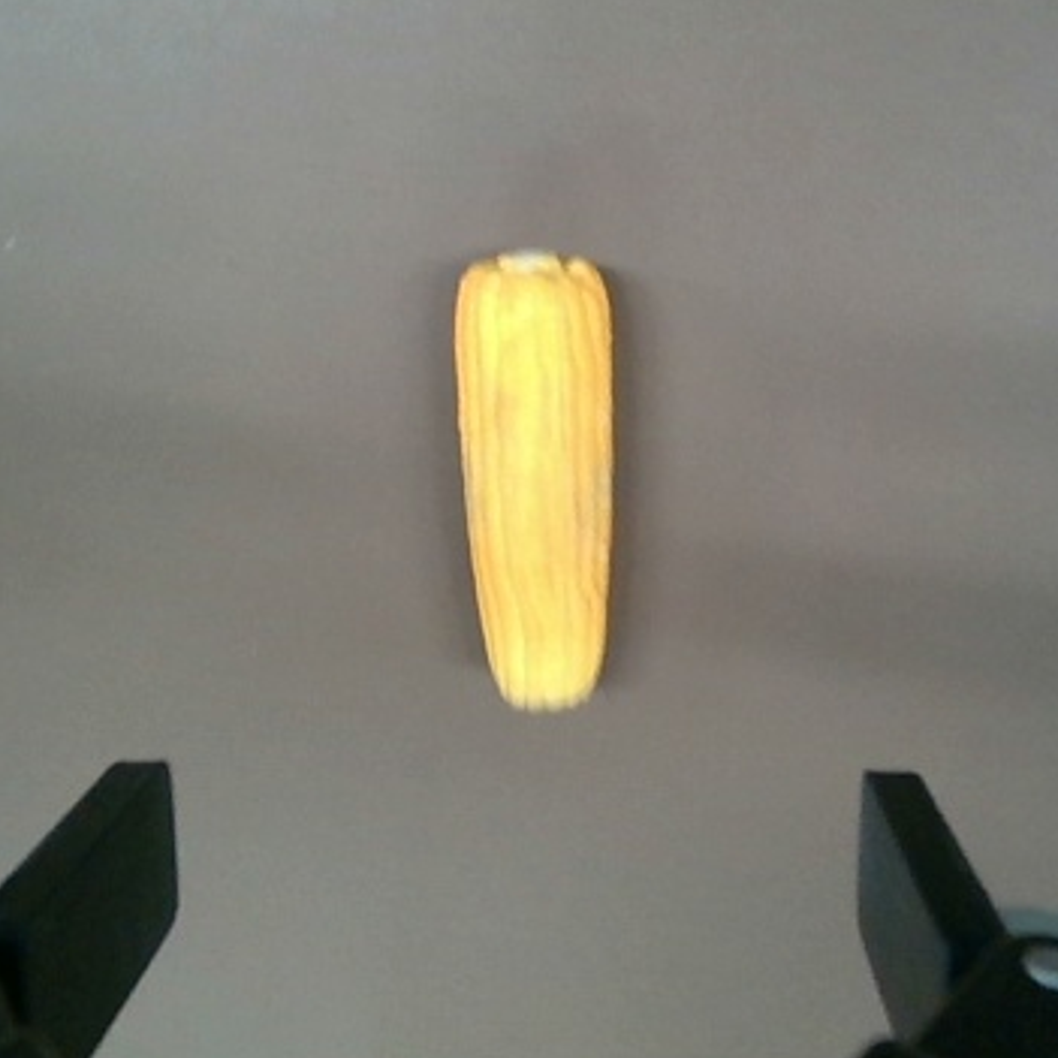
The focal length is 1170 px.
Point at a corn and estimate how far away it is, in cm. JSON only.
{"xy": [532, 308], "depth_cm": 36.4}
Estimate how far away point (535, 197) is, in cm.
40.0
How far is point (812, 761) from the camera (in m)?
0.436
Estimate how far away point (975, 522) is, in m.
0.413
